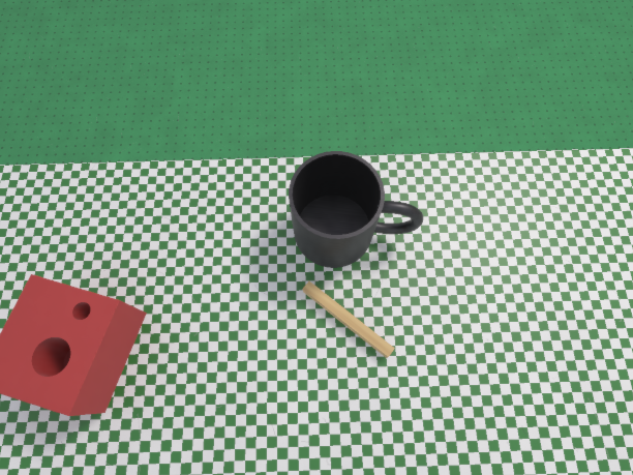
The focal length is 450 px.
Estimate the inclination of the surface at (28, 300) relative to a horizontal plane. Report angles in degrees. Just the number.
0

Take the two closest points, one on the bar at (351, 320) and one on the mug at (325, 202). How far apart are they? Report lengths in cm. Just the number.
2

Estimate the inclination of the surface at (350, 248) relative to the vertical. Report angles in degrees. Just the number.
0

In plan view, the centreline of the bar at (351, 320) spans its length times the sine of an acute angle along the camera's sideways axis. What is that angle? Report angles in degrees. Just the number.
51

